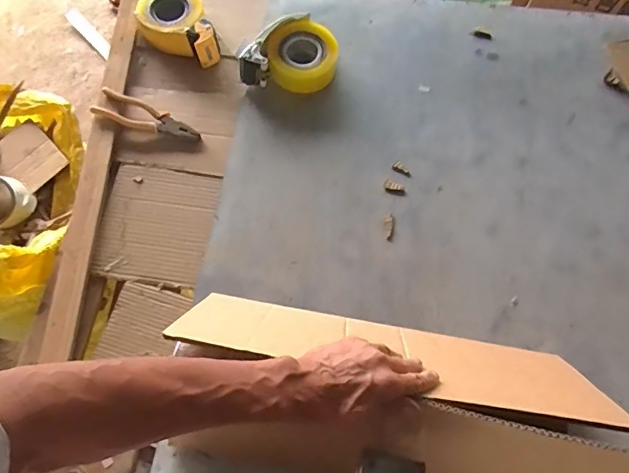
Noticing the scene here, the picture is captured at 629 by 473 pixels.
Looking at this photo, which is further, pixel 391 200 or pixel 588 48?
pixel 588 48

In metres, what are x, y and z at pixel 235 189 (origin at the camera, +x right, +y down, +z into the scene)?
(-0.132, -0.078, 0.785)

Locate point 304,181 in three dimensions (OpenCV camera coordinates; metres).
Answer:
(-0.016, -0.093, 0.797)

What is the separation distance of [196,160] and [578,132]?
0.659 m

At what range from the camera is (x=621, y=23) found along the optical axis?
906 mm

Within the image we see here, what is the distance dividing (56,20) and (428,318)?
6.265 feet

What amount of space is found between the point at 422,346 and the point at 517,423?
17.0 centimetres

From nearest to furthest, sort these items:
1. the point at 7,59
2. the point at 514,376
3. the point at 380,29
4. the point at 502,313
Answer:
the point at 514,376
the point at 502,313
the point at 380,29
the point at 7,59

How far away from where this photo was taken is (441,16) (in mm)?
906

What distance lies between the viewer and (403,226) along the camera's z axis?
769 millimetres

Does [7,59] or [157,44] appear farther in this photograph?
[7,59]

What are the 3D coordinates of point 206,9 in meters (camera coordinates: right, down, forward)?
(-0.207, -0.434, 0.905)

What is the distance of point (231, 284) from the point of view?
731 mm

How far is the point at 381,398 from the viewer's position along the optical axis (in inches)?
18.20

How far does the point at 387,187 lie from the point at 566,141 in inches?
12.60

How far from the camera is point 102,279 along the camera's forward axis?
74.3cm

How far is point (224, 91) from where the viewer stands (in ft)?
2.880

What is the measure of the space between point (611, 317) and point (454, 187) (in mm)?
299

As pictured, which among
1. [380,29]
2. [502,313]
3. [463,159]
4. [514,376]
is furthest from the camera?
[380,29]

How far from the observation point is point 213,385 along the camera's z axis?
0.399 m

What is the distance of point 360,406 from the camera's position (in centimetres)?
45.3

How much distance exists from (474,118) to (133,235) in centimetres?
61.4
